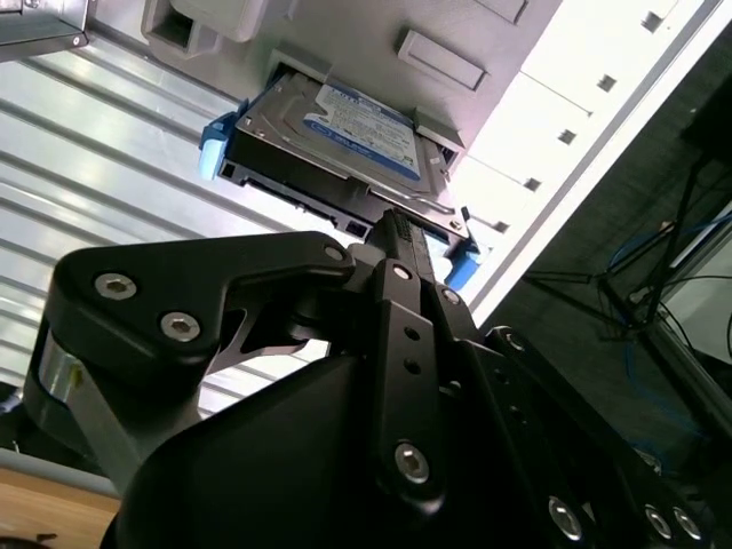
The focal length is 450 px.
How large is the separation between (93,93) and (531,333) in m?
1.358

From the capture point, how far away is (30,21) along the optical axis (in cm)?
24.7

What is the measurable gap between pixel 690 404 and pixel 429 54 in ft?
3.475

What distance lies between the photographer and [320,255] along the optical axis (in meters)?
0.115

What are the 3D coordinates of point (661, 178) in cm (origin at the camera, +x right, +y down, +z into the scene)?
(77.0, -24.1, 116.2)

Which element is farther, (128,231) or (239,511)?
(128,231)

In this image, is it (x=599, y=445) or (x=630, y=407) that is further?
(x=630, y=407)

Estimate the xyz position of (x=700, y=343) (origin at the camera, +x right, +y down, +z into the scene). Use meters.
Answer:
(0.963, 0.206, 1.283)

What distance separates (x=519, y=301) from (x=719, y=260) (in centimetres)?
50.2

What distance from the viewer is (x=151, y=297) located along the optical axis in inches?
3.00

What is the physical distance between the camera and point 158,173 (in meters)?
0.336

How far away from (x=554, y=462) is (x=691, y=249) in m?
1.205

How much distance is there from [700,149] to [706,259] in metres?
0.275

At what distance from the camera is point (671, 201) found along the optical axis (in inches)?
46.96

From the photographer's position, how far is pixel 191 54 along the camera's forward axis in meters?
0.251

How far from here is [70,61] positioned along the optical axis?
296 millimetres

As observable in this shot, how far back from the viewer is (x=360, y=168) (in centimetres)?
18.2

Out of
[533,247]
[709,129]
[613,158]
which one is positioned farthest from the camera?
[709,129]

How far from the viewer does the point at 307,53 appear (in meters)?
0.283

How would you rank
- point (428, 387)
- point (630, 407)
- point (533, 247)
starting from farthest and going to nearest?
point (630, 407) > point (533, 247) > point (428, 387)

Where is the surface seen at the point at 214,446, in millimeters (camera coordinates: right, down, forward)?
(-20, 24, 61)

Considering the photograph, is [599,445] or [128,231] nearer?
[599,445]

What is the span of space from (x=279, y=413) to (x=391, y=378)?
2.0 centimetres
